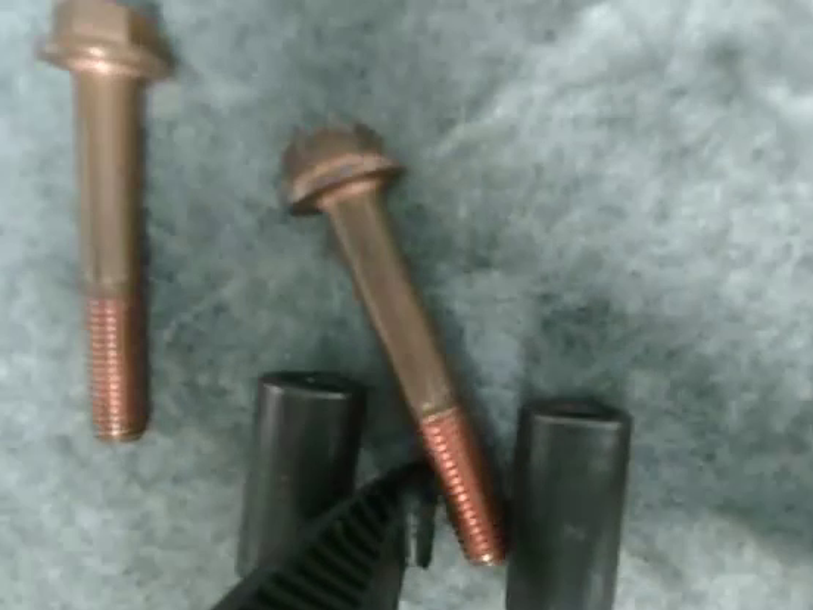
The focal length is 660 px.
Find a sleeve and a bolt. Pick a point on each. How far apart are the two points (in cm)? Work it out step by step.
Sleeve: at (566, 517), depth ≈ 10.3 cm
Bolt: at (385, 302), depth ≈ 10.8 cm
Gap in the image plane ≈ 4.4 cm
Depth gap = 10.8 - 10.3 = 0.5 cm
Distance = √(gap in the image plane² + depth gap²) = √(4.4² + 0.5²) = 4.4 cm
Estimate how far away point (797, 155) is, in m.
0.10
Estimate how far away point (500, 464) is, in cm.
11.6
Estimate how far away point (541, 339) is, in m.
0.11
